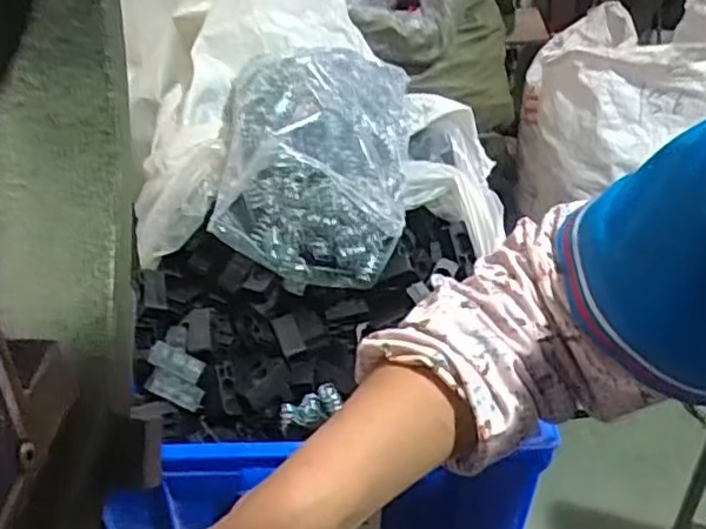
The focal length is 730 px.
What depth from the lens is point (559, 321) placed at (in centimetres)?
34.0

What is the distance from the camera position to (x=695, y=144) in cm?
27.1

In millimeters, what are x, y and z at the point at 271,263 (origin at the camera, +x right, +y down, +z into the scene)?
(-70, -1, 619)

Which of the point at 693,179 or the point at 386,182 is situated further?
the point at 386,182

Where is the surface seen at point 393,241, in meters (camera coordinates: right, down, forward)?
(0.035, -0.020, 0.620)

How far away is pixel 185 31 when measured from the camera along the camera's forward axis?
75.3 centimetres

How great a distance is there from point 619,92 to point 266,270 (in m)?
1.273

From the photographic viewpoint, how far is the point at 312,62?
65.5 centimetres

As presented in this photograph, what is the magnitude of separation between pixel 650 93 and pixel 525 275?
4.525 ft

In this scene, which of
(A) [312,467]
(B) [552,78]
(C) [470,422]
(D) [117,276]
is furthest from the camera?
(B) [552,78]

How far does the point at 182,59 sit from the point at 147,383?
35.0cm

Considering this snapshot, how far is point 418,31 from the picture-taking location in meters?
2.343

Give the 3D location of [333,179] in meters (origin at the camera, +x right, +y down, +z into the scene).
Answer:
(-0.016, -0.069, 0.590)

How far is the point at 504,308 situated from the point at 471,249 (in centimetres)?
35.8

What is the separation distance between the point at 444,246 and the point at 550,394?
34.3cm

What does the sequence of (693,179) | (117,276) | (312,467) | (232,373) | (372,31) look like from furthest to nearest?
1. (372,31)
2. (232,373)
3. (312,467)
4. (693,179)
5. (117,276)

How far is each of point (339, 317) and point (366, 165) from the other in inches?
5.35

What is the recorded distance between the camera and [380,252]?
62.9 cm

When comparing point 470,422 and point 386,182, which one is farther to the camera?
point 386,182

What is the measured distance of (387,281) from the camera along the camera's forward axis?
64.0 centimetres

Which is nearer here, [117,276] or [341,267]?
[117,276]

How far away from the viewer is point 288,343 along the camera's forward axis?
0.629m

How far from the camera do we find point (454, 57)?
8.655 feet
